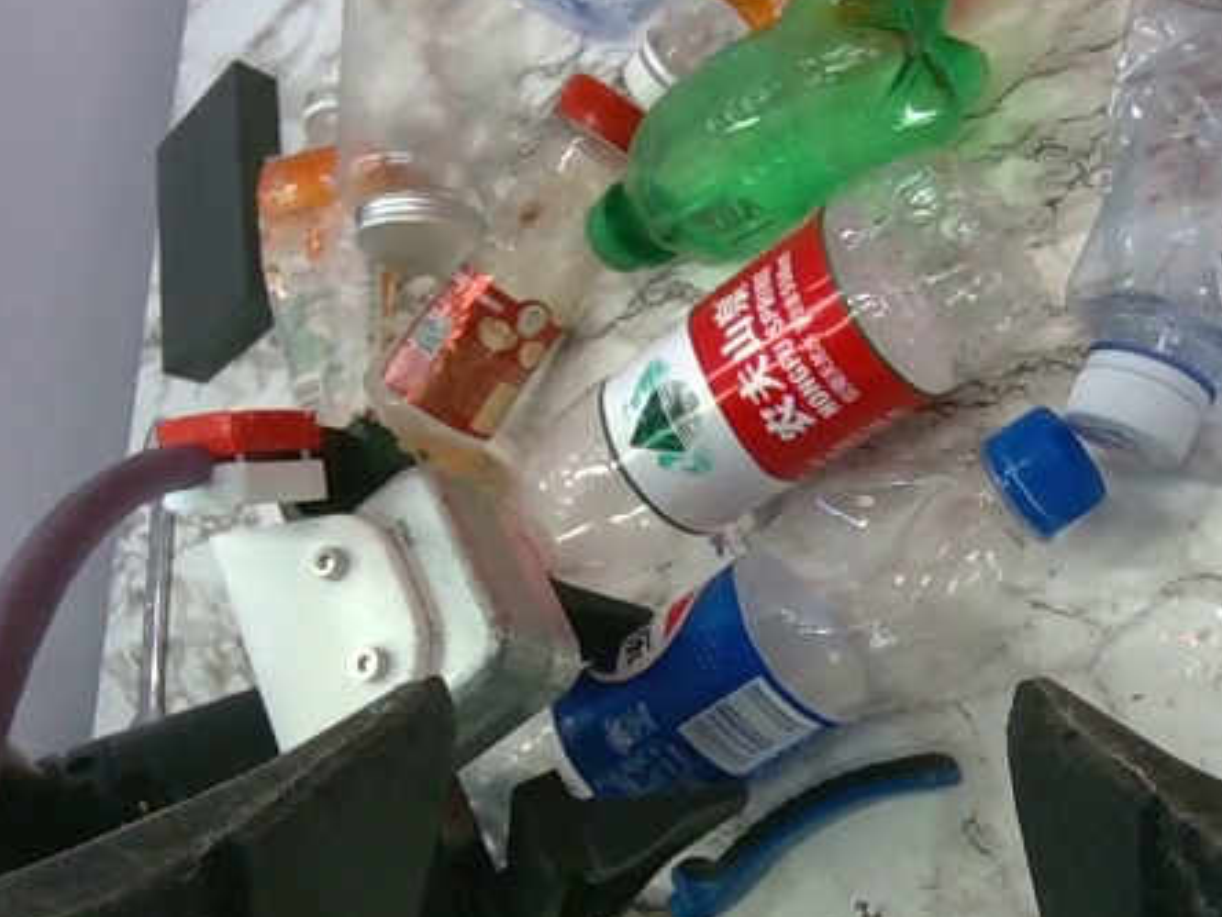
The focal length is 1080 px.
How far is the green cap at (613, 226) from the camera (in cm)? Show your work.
Real size ≈ 2.7 cm
Edges: (597, 204), (643, 266)
Size in the image = √((643 − 597)² + (266 − 204)²) = 77 px
Distance from the camera = focal length × real size / size in the image = 1080 × 2.7 / 77 = 37.9 cm
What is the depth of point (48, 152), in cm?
70.5
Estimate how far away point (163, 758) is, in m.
0.22
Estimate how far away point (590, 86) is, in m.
0.40
